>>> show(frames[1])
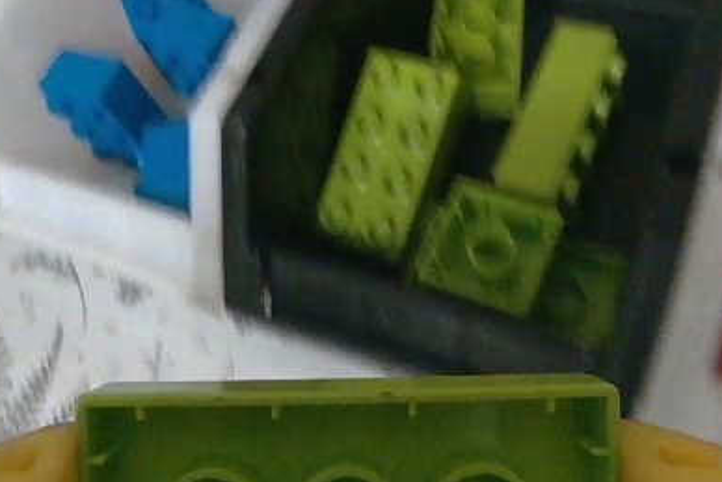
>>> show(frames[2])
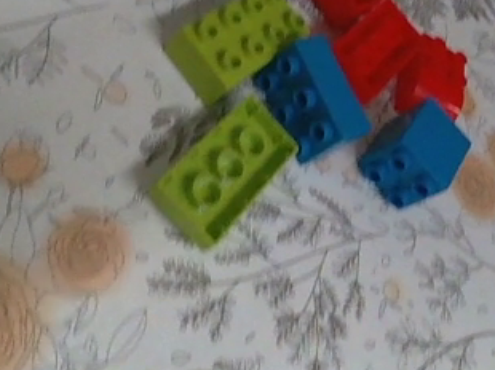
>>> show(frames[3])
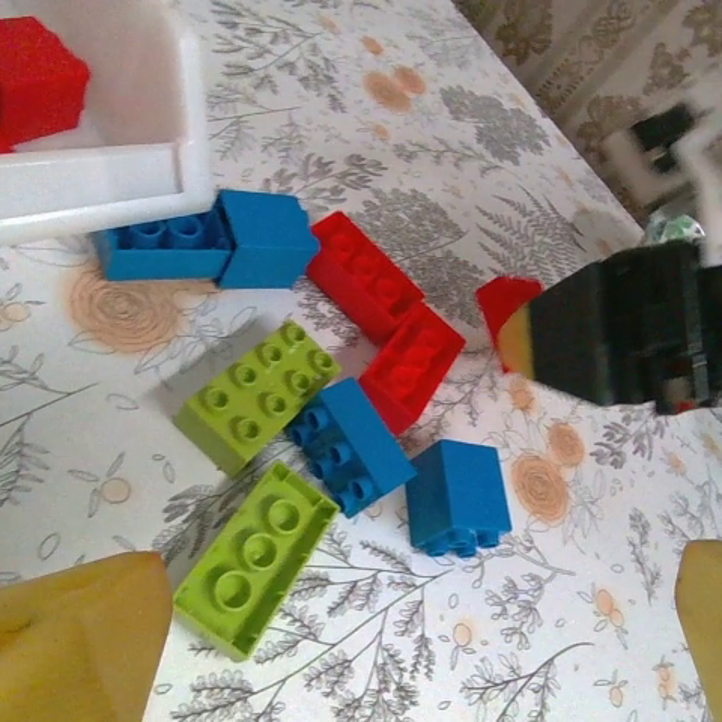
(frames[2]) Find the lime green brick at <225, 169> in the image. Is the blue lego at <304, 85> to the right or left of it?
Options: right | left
right
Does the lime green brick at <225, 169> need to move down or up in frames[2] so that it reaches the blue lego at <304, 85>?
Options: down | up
up
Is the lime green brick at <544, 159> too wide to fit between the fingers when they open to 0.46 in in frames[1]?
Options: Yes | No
Yes
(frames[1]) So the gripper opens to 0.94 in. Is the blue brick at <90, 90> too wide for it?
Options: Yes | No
Yes
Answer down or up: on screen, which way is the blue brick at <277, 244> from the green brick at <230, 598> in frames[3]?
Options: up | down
up
